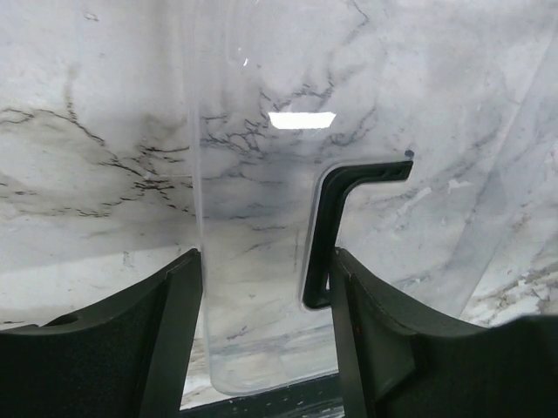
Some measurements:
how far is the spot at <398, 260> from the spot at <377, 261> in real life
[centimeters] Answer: About 1.7 centimeters apart.
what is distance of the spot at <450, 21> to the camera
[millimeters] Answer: Approximately 136 millimeters.
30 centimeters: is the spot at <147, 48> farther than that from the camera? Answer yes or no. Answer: No
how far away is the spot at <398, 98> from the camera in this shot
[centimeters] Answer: The camera is 14.9 centimeters from the spot at <398, 98>.
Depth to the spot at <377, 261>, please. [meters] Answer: Close to 0.210 meters.
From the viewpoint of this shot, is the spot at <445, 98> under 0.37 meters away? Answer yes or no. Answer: Yes
